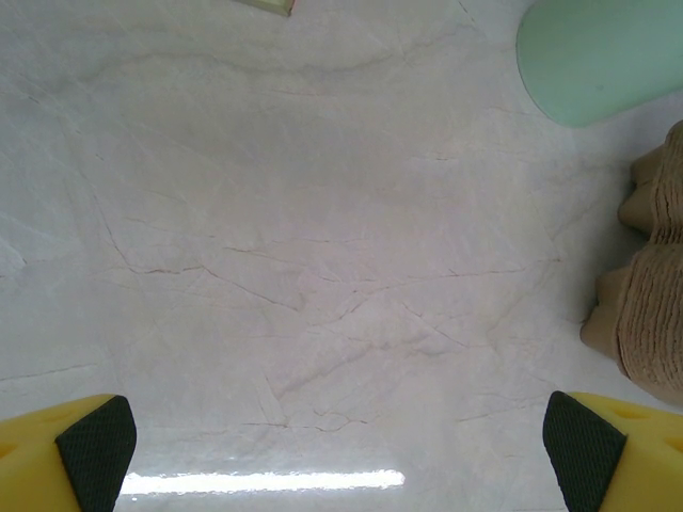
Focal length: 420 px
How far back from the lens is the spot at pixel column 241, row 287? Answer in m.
0.237 m
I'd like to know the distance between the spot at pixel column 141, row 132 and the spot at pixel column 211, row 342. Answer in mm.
119 mm
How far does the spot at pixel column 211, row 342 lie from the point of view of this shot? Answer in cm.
23.0 cm
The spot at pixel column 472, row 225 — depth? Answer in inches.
11.6 in
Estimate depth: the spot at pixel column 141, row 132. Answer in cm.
22.2 cm
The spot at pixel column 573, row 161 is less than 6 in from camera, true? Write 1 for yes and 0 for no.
0
